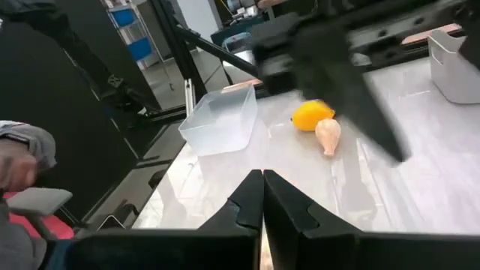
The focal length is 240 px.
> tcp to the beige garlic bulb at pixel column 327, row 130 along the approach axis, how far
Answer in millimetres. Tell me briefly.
Close to 244 mm.
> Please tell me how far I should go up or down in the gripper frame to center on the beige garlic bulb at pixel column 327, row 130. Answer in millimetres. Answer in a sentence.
Go 62 mm down.
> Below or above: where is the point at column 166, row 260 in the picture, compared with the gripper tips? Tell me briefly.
In the picture, the point at column 166, row 260 is below the gripper tips.
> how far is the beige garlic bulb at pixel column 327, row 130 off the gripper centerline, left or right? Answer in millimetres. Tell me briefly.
Estimate: 118 mm right.
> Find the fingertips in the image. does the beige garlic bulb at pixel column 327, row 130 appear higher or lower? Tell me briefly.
In the image, the beige garlic bulb at pixel column 327, row 130 appears higher than the fingertips.
